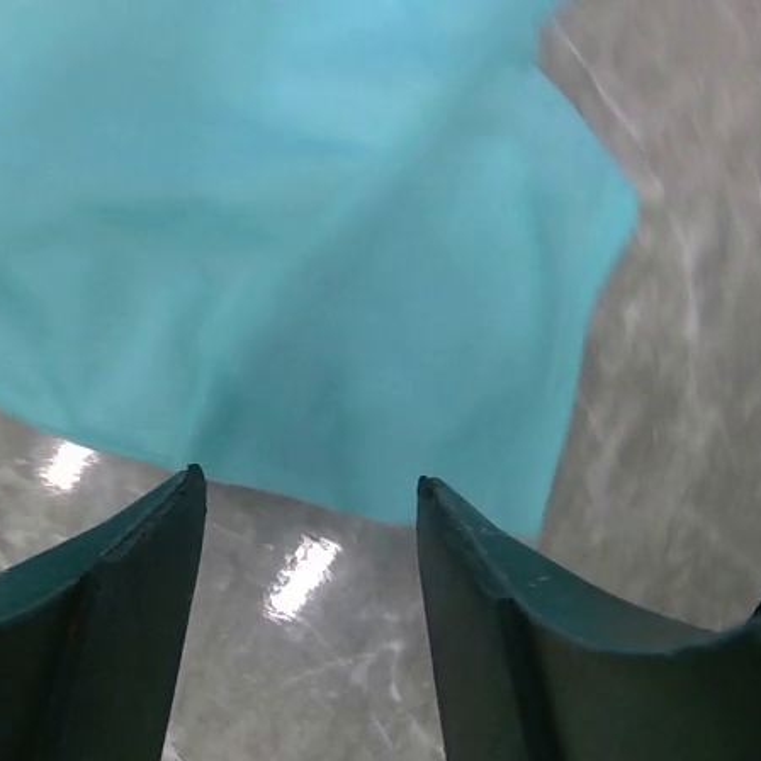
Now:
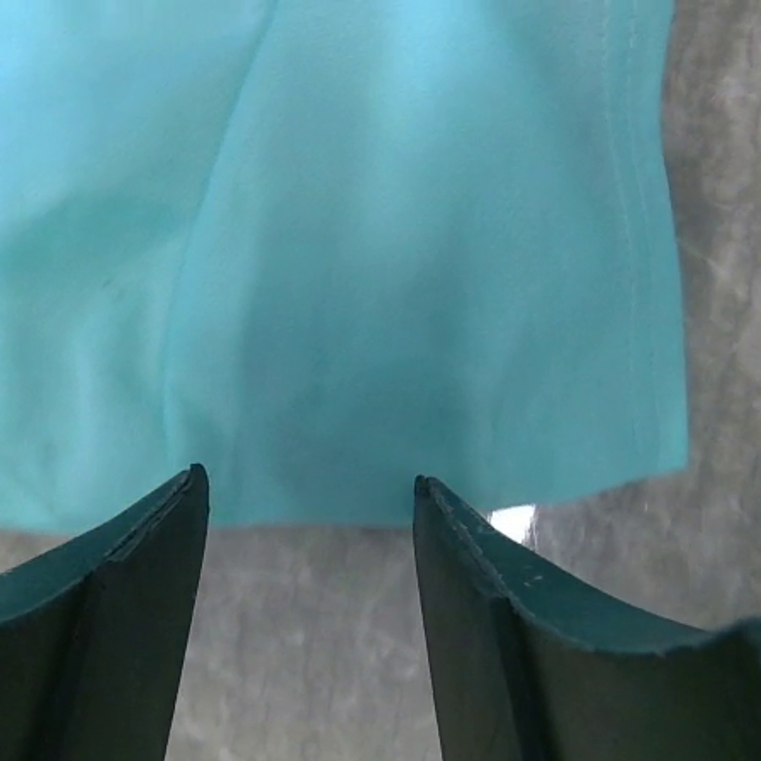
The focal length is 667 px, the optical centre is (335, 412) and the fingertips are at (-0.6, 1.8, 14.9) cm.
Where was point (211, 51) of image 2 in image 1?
[349, 148]
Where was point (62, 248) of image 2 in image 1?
[176, 231]
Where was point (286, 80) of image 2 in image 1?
[393, 189]
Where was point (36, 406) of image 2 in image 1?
[95, 335]
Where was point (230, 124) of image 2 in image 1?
[344, 200]
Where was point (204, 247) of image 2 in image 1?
[289, 273]
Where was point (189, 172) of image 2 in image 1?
[300, 218]
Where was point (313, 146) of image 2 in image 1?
[393, 236]
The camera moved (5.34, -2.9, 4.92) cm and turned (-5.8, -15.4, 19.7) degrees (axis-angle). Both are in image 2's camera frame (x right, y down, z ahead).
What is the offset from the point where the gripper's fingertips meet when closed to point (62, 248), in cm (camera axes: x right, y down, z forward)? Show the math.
Match in image 1: (176, 231)
Lens distortion: small
With the camera's turn undone = (176, 231) rotated by (5.8, 15.4, -19.7) degrees = (291, 200)
Parallax in x = 291 - 62 = 229 px
Pixels from centre = 291 - 335 = -44 px
Depth = (focal length * move right - pixels from centre * move ahead) / parallax = (667 * 5.34 - (-44) * 4.92) / 229 = (3561.78 - (-216.48)) / 229 = 3778.26 / 229 = 16.5 cm
Right of the camera = (x - centre x) * depth / focal length = (62 - 335) * 16.5 / 667 = -6.8 cm
Down from the camera = (y - centre y) * depth / focal length = (248 - 412) * 16.5 / 667 = -4.1 cm
Offset = (right, down, depth) - fingertips = (-6.8, -4.1, 16.5) - (-0.6, 1.8, 14.9) = (-6.2, -5.9, 1.6) cm
Would closing now pinch that exact spot? no
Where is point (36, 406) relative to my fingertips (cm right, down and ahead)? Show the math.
Match in image 1: (95, 335)
Lens distortion: small
With the camera's turn undone = (95, 335) rotated by (5.8, 15.4, -19.7) degrees = (257, 325)
Parallax in x = 257 - 36 = 221 px
Pixels from centre = 257 - 335 = -78 px
Depth = (focal length * move right - pixels from centre * move ahead) / parallax = (667 * 5.34 - (-78) * 4.92) / 221 = (3561.78 - (-383.76)) / 221 = 3945.54 / 221 = 17.9 cm
Right of the camera = (x - centre x) * depth / focal length = (36 - 335) * 17.9 / 667 = -8.0 cm
Down from the camera = (y - centre y) * depth / focal length = (406 - 412) * 17.9 / 667 = -0.2 cm
Offset = (right, down, depth) - fingertips = (-8.0, -0.2, 17.9) - (-0.6, 1.8, 14.9) = (-7.4, -2.0, 3.0) cm
Would closing now pinch that exact spot? no
